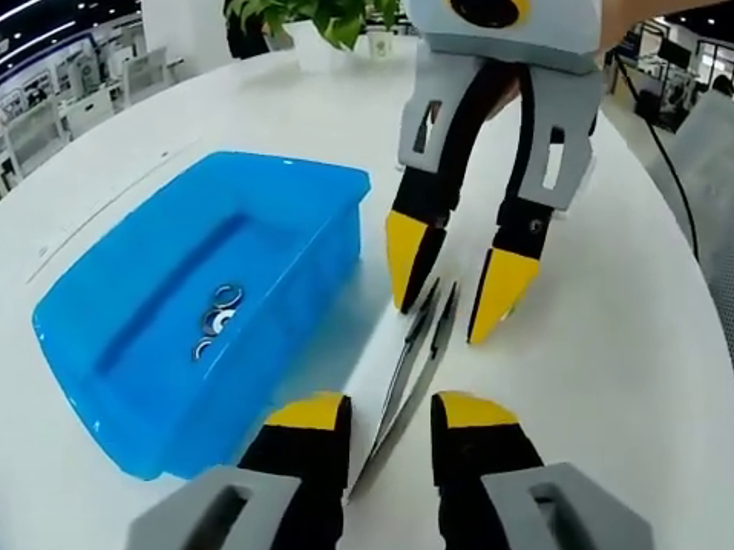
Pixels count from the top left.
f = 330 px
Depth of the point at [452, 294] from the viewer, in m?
0.163 m
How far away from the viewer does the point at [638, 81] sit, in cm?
297.5 cm
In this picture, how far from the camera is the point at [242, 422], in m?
0.116 m
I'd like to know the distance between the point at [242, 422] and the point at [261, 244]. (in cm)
11.8 cm
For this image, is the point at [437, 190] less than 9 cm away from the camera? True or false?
false
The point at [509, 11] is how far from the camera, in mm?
69 mm
